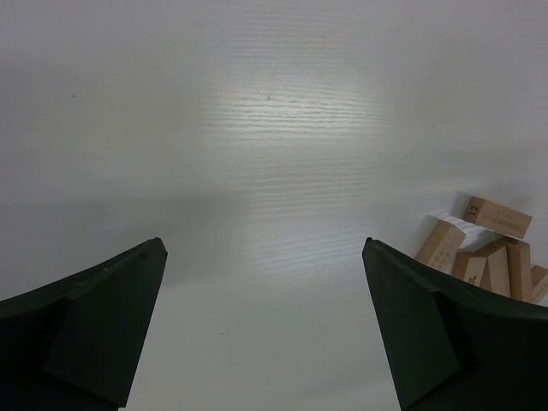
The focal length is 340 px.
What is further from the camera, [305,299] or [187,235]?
[305,299]

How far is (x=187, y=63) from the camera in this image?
0.679 feet

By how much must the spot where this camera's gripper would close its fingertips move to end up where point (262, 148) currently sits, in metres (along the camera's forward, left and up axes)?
(0.087, 0.004, 0.059)

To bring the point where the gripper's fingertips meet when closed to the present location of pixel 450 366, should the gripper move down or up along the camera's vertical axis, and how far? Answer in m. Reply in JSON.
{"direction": "down", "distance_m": 0.019}

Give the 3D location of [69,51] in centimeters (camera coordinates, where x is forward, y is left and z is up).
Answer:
(18.6, 11.6, 8.6)

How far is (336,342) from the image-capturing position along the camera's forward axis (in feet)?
1.00

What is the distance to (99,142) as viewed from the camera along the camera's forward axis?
0.661 feet

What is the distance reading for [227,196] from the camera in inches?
9.31

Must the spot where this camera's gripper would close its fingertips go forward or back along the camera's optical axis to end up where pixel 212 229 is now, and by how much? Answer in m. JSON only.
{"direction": "forward", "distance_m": 0.090}

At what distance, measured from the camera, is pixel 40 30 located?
0.587 feet

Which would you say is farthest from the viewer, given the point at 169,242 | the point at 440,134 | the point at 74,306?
the point at 440,134

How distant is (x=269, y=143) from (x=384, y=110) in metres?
0.10

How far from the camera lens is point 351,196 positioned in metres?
0.27

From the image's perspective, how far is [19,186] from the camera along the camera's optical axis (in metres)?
0.19

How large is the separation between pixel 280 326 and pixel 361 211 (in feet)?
0.38

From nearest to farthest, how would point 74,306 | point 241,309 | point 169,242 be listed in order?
point 74,306
point 169,242
point 241,309

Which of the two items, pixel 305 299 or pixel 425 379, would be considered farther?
pixel 305 299

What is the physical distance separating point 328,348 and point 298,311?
54 millimetres

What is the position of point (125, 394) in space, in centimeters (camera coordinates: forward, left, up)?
(11.3, 5.2, -6.4)

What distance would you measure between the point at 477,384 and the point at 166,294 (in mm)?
211

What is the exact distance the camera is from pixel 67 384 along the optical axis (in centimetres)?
8.2

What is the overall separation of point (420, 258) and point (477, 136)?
0.12m

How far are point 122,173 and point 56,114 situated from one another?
0.05 m

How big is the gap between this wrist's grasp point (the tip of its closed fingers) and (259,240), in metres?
0.10

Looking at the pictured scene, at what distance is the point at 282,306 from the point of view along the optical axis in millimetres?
275

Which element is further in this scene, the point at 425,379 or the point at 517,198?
the point at 517,198

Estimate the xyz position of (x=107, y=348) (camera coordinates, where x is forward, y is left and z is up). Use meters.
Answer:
(0.101, 0.052, -0.044)
